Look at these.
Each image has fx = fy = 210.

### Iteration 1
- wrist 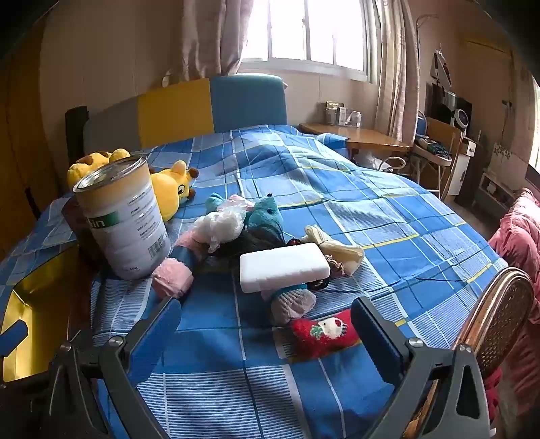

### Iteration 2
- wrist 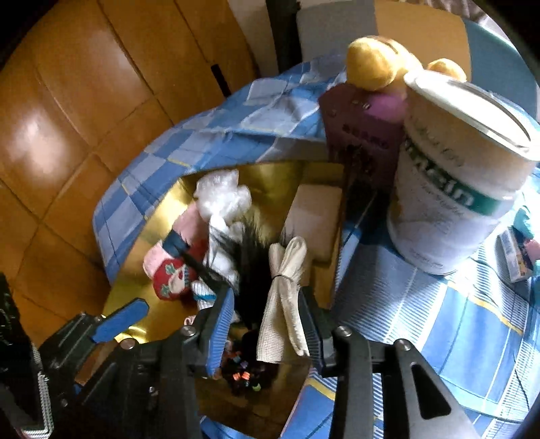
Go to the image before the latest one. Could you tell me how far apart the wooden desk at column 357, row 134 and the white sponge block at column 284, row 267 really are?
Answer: About 1.108m
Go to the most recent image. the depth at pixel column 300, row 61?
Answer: About 0.723m
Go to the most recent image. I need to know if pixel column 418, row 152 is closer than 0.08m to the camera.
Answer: No
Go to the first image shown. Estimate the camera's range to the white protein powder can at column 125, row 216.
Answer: About 0.224m
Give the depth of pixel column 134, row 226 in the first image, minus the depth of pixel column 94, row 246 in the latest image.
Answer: -0.469m
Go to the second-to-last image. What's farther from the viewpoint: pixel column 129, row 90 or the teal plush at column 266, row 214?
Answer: Pixel column 129, row 90
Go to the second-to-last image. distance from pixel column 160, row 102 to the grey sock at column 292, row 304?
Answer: About 1.025m
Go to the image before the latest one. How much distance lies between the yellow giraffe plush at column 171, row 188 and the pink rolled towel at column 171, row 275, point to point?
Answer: About 0.189m
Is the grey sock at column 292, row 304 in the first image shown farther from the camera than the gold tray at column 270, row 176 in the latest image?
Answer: No
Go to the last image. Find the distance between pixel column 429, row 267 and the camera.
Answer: About 0.156m
